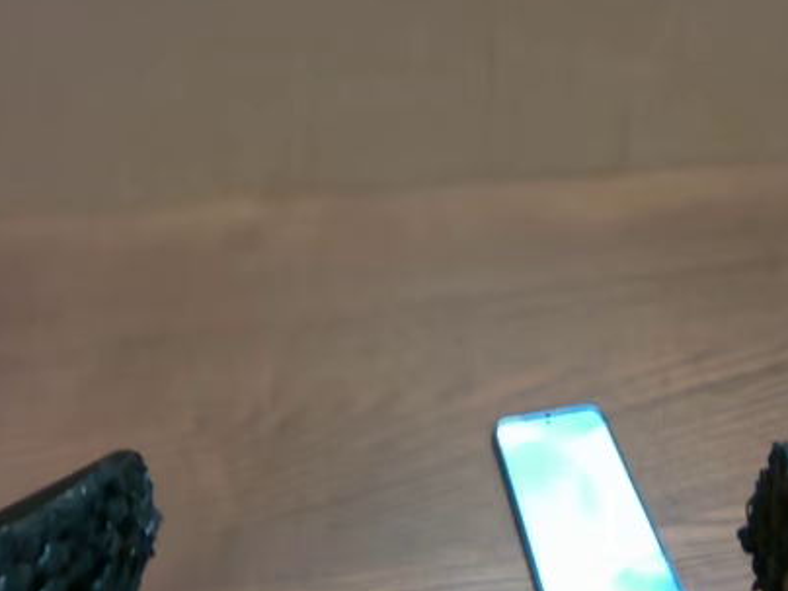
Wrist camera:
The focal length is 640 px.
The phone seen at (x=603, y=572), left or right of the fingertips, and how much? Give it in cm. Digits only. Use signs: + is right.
7.7
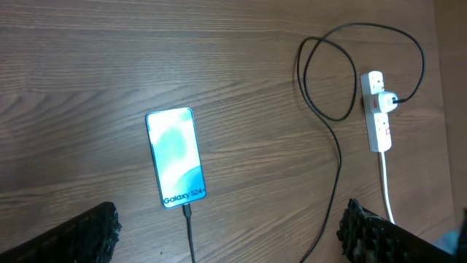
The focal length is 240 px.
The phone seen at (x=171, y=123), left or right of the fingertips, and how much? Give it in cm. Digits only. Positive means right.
-10.4
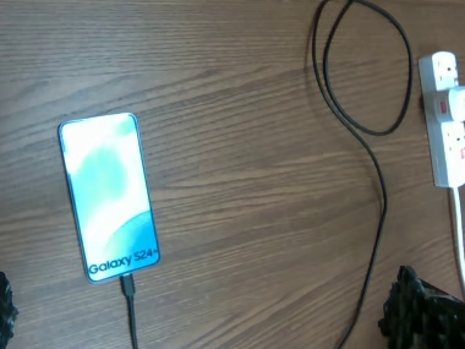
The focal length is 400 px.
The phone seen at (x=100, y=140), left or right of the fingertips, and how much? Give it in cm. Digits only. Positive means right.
-10.4
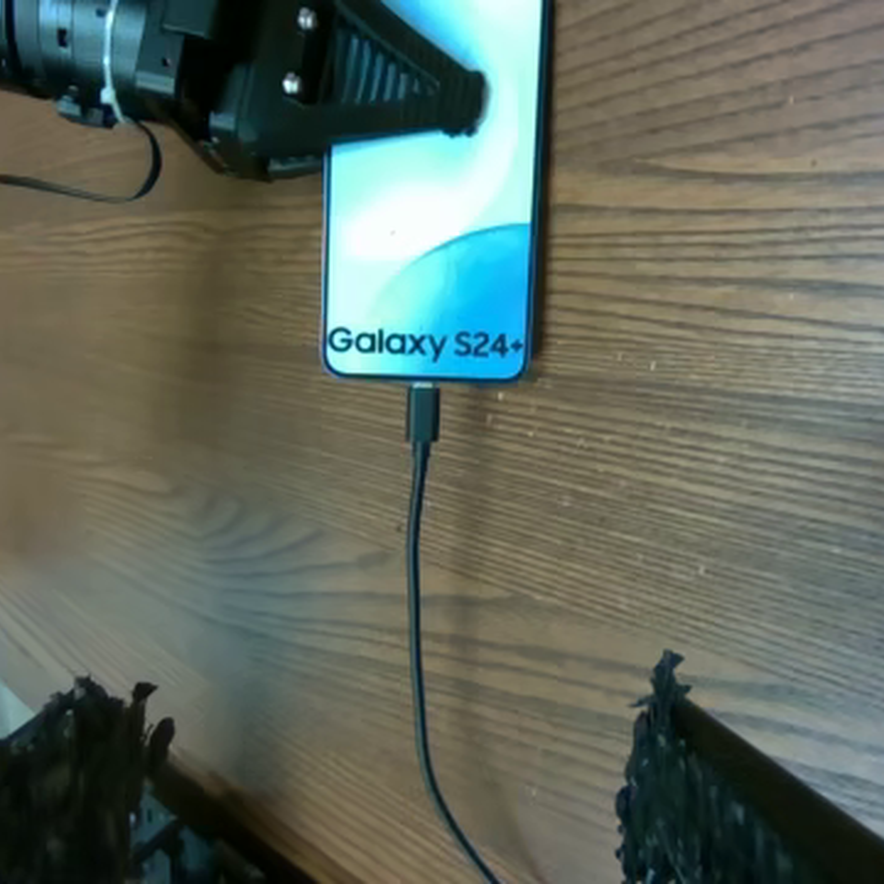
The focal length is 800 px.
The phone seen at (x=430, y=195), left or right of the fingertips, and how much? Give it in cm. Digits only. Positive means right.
1.3
